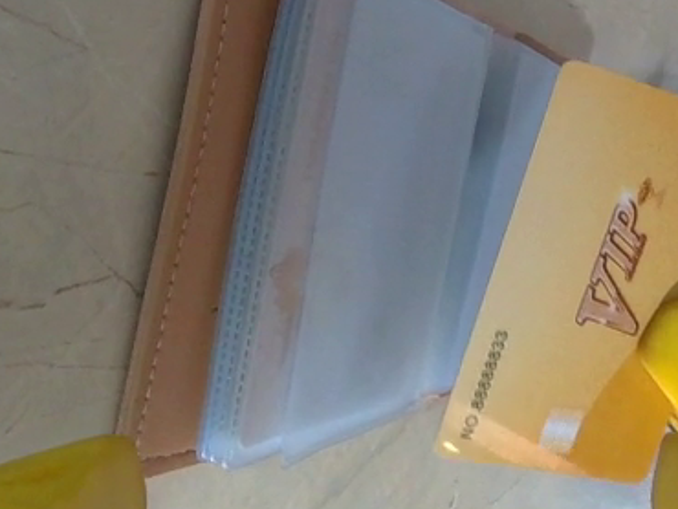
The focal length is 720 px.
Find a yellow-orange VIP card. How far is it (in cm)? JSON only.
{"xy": [644, 176], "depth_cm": 14.6}
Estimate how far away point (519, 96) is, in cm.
19.2
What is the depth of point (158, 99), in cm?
11.6
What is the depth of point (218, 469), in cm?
14.5
